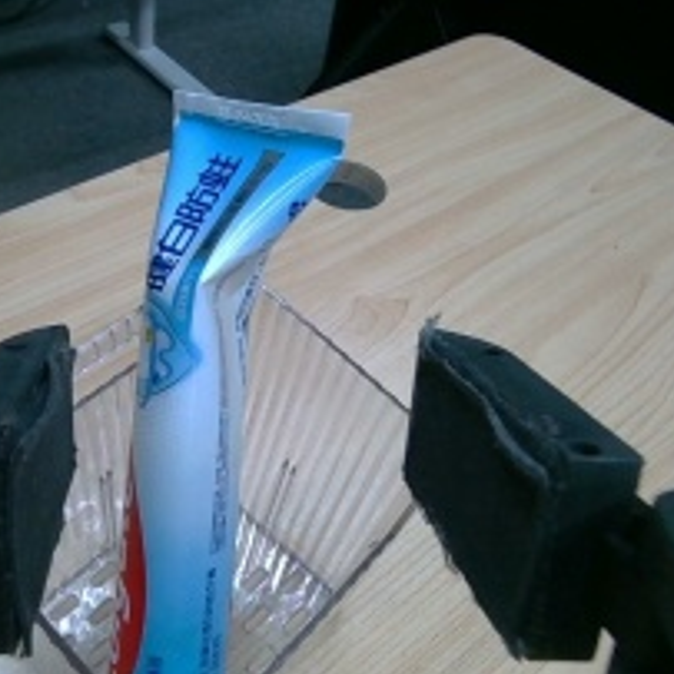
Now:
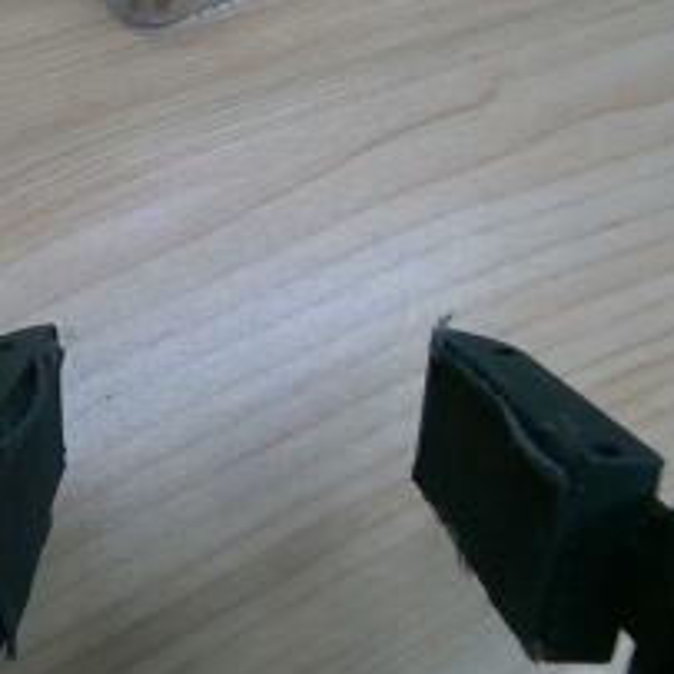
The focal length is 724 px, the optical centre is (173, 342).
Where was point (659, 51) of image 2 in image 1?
out of view
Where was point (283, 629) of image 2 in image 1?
out of view
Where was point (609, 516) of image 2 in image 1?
on the gripper
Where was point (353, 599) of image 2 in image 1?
out of view
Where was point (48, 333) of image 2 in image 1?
on the gripper
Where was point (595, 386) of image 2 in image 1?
out of view
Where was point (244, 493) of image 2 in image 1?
out of view
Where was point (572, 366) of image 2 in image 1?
out of view
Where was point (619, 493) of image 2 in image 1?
on the gripper
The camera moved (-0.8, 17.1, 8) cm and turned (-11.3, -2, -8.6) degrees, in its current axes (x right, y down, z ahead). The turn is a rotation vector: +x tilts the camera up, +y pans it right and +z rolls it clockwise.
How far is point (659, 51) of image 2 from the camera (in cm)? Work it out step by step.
In image 1: out of view, so can't triangulate
Depth by eye ~ 19.0 cm
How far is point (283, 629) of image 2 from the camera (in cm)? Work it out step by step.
In image 1: out of view, so can't triangulate
Depth by eye ~ 11.2 cm
